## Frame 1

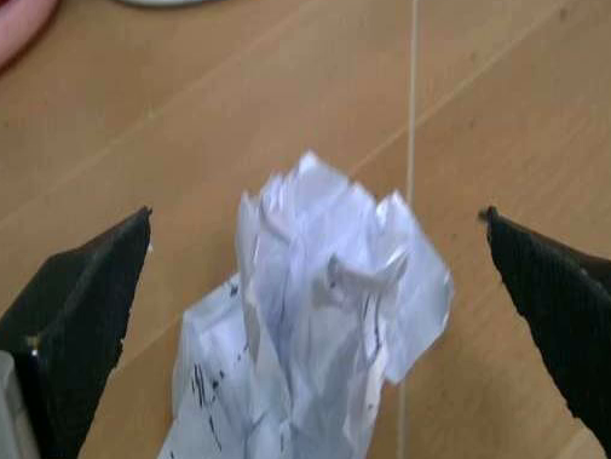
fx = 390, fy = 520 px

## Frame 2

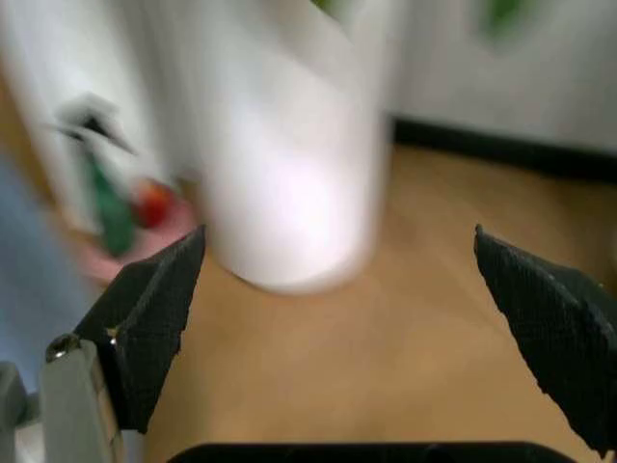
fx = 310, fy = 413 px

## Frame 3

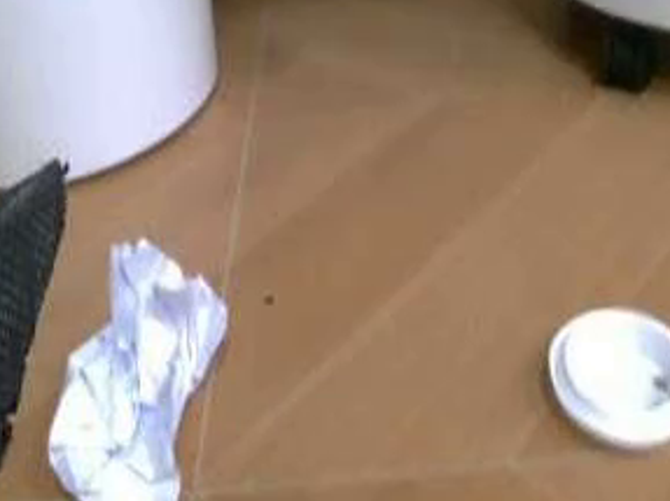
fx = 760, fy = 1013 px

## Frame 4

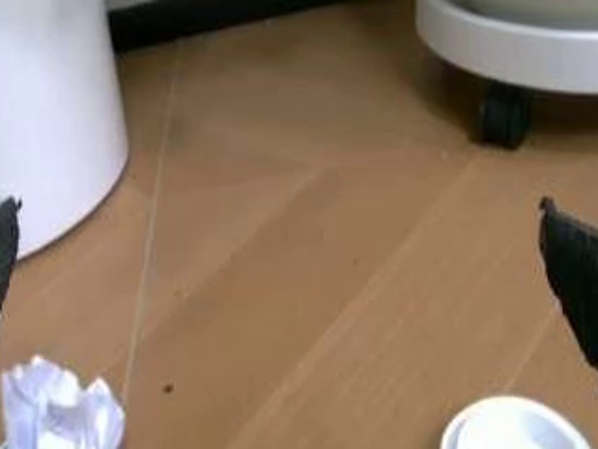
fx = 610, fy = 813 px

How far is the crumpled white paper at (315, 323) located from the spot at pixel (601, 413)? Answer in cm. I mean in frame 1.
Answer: 8 cm
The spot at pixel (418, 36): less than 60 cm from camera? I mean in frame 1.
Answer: yes
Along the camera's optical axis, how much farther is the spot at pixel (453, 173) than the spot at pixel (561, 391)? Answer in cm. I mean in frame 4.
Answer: 21 cm
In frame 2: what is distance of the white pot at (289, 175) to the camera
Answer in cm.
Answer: 45 cm
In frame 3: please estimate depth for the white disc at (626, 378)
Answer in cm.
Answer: 51 cm
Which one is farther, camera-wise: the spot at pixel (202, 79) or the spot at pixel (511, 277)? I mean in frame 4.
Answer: the spot at pixel (202, 79)
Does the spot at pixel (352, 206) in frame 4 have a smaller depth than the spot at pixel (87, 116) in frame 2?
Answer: no
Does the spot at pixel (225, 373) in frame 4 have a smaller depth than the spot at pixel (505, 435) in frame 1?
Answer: no
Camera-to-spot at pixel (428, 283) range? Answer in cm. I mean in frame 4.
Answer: 57 cm
